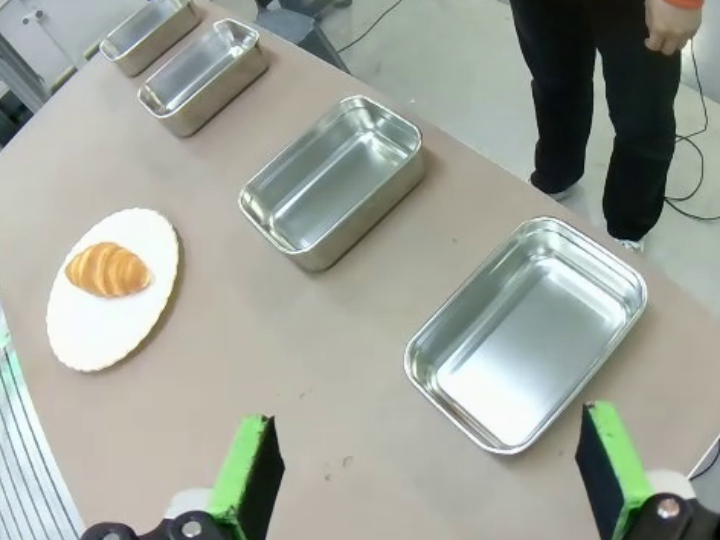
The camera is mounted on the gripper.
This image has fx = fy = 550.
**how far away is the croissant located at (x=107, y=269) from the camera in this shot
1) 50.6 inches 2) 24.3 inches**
2)

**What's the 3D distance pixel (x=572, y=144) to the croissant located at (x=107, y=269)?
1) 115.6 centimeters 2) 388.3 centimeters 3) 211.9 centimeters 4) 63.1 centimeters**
1)

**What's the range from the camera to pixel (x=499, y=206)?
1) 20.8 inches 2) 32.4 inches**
1)

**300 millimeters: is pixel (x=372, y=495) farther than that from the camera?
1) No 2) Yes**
2)

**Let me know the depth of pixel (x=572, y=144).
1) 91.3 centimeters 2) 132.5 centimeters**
2)

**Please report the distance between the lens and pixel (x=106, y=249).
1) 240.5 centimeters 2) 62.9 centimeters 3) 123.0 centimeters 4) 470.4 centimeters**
2)

